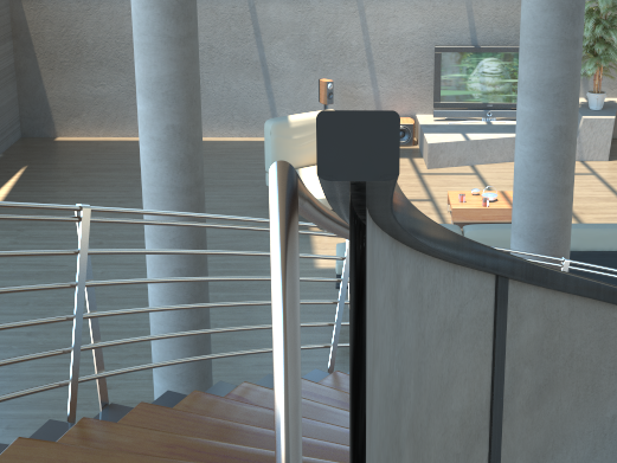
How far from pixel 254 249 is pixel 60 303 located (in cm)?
209

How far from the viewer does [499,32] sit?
569 inches

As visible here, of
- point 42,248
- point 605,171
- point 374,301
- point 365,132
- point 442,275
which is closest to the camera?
point 365,132

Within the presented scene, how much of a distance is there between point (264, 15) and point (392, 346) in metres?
12.6

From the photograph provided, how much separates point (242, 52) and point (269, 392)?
35.2ft

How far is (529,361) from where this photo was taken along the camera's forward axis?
406cm

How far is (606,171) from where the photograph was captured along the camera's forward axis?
527 inches

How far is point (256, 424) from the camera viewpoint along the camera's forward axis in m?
4.01

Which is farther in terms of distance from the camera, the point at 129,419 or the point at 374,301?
the point at 129,419

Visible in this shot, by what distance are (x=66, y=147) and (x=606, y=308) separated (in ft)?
37.0

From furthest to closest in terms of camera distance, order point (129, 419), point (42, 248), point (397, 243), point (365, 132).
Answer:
point (42, 248), point (129, 419), point (397, 243), point (365, 132)

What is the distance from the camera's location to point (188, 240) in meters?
6.61

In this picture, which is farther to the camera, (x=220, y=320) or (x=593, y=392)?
(x=220, y=320)

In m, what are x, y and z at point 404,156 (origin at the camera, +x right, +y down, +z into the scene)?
(1.30, -1.01, 14.12)

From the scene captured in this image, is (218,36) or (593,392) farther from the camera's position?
(218,36)

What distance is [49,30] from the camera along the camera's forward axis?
14748mm

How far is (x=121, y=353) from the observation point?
883 centimetres

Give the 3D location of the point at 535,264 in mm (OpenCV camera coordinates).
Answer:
(835, 123, 3820)

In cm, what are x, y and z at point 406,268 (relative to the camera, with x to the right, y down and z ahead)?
(24, 9, 256)

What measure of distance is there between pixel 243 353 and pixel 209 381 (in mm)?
2379

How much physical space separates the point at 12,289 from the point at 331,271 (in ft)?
23.4

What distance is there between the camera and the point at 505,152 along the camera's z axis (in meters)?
13.7

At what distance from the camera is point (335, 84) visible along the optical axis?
14818mm
